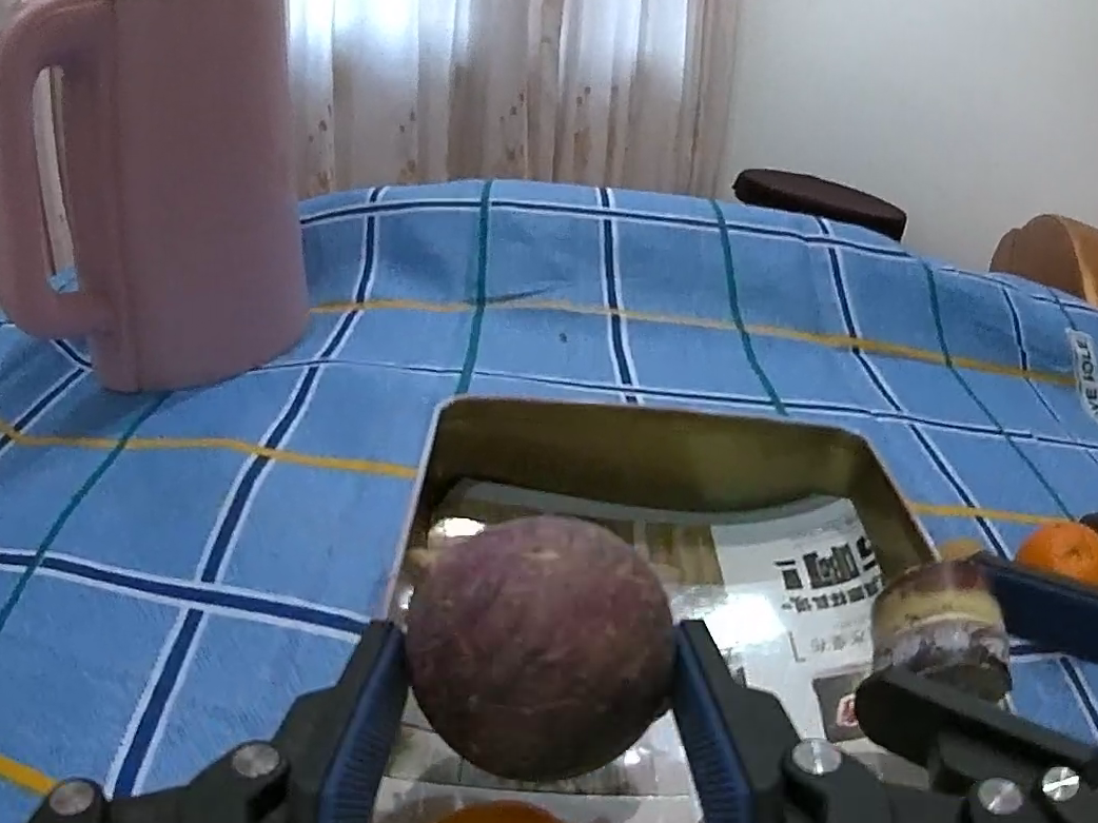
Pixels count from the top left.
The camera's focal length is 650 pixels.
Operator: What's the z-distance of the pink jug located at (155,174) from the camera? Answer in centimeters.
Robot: 23.6 cm
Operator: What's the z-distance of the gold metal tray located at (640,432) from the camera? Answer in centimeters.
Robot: 21.7 cm
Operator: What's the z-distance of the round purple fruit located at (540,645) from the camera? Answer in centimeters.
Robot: 9.5 cm
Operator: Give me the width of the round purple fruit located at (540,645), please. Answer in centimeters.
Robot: 4.6 cm
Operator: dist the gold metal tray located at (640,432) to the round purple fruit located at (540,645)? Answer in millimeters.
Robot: 133 mm
